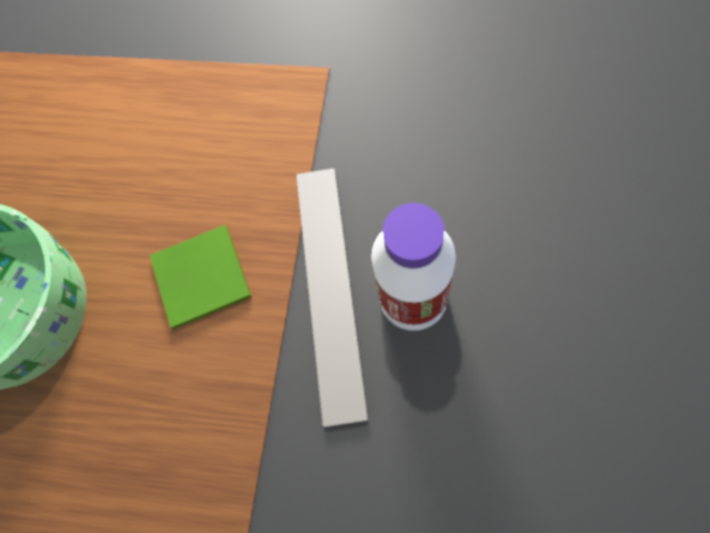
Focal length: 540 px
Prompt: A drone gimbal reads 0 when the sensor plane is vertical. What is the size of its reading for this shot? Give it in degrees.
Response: 69°

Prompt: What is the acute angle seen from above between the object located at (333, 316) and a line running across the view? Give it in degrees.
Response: 83°

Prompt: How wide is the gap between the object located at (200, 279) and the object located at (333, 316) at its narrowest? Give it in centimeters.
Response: 4 centimetres

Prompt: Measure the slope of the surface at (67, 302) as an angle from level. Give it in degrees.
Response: 83°

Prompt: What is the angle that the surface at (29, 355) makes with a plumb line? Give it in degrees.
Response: 4°

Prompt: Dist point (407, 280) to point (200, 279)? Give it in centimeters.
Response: 17 centimetres

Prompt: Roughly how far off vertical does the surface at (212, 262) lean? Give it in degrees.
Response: 90°

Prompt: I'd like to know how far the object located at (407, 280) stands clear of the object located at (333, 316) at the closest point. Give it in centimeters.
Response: 2 centimetres

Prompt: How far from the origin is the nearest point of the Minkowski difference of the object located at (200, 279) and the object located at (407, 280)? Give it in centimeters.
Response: 9 centimetres

